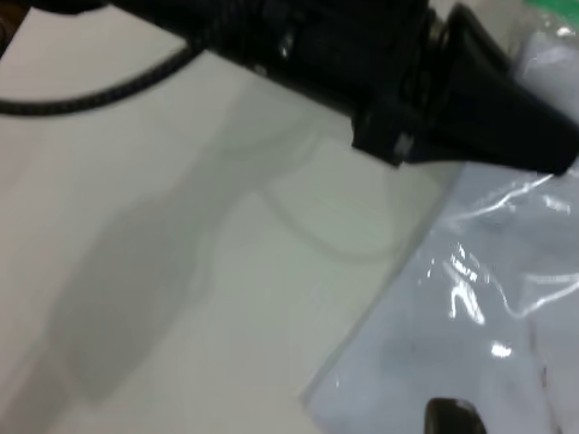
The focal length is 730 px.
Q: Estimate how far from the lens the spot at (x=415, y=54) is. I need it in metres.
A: That's 0.260 m.
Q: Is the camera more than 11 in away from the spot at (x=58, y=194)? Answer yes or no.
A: Yes.
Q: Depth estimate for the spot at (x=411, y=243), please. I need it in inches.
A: I'd say 14.4 in.
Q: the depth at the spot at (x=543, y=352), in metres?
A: Around 0.308 m.
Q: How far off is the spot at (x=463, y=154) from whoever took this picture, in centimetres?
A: I'd say 28.6 cm.
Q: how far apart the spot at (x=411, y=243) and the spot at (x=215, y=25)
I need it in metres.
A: I'd say 0.164 m.
